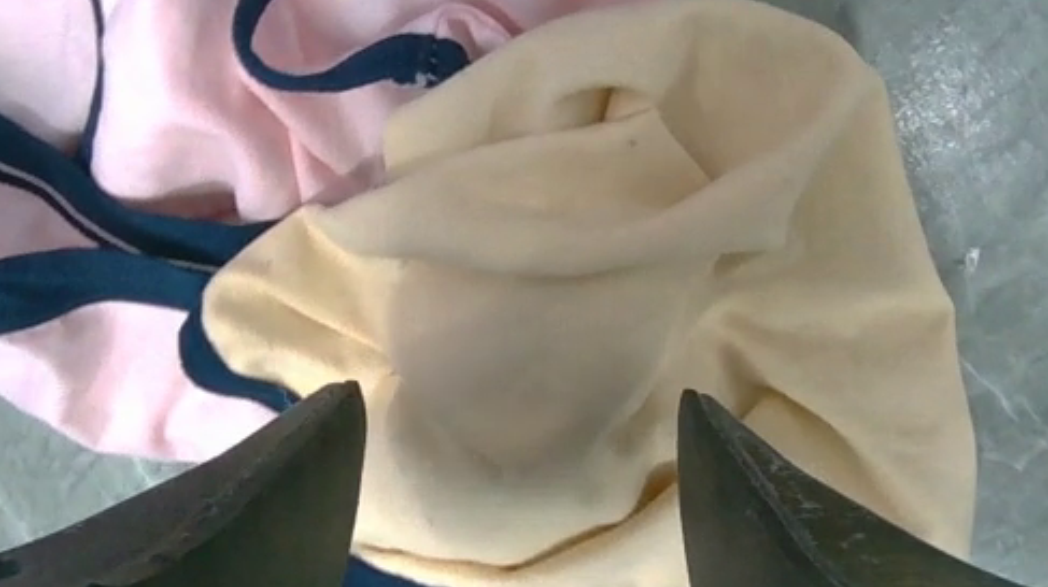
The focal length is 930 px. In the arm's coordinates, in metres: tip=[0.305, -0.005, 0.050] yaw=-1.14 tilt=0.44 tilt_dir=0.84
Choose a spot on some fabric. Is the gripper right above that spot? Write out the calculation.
Fabric: pixel (631, 235)
Where the gripper would land: (519, 408)
Offset right in the image ≈ 0.017 m
Offset up in the image ≈ 0.030 m
Image right, in the arm's axes = (cos(yaw), sin(yaw)) = (cos(-1.14), sin(-1.14)) = (0.418, -0.909)
Image up, in the arm's axes = (-sin(yaw), cos(yaw)) = (0.909, 0.418)
Move = offset right × image right + offset up × image up = 0.017 × (0.418, -0.909) + 0.030 × (0.909, 0.418) = (0.034, -0.003) m
Goal = tip + move = (0.305, -0.005) + (0.034, -0.003) = (0.339, -0.008) m
Length of the move = √(0.034² + (-0.003)²) = 0.034 m
Lined up (within 0.02 m)? 0.034 ≥ 0.02, so no
